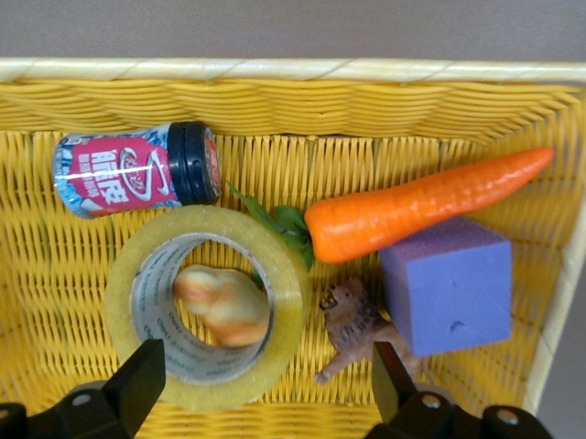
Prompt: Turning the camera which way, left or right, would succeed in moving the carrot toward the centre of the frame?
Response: right

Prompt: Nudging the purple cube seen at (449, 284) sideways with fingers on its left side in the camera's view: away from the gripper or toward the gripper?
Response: away from the gripper

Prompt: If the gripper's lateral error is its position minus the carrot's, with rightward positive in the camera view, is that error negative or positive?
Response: negative

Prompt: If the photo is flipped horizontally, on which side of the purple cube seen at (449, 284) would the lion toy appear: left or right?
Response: right

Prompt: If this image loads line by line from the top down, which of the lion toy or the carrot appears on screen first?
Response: the carrot

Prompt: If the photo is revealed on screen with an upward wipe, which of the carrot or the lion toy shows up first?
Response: the lion toy

